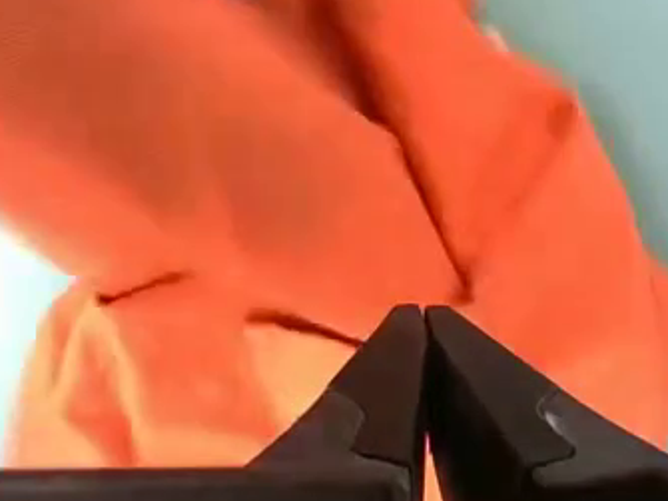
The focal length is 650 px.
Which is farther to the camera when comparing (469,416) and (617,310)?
(617,310)

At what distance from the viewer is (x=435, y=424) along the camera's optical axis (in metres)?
0.091

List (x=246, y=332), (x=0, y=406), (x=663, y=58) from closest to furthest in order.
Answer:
1. (x=663, y=58)
2. (x=246, y=332)
3. (x=0, y=406)

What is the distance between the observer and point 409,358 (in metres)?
0.084

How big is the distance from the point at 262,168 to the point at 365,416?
161 millimetres

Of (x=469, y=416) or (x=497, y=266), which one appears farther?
(x=497, y=266)

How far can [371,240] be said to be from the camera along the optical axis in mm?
220

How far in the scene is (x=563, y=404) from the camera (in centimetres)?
7.1

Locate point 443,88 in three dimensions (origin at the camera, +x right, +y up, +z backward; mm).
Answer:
(36, 53, -209)

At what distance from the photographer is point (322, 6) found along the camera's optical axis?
0.738 feet

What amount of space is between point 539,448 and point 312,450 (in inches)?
0.85

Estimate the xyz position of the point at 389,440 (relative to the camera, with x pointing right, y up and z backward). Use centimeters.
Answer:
(0.6, -1.8, -6.3)

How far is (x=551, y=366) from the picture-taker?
19.6cm

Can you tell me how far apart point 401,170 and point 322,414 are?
15.6cm

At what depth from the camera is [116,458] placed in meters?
0.289

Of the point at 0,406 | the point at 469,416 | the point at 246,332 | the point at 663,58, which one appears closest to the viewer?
the point at 469,416

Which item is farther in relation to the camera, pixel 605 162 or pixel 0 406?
pixel 0 406

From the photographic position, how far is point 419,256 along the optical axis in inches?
8.55

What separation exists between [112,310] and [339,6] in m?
0.146

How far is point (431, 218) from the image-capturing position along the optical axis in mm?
218

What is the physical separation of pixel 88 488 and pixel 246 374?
0.759 feet

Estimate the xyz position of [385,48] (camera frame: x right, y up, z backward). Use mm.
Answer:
(18, 68, -213)

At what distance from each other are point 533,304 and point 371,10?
0.110 metres
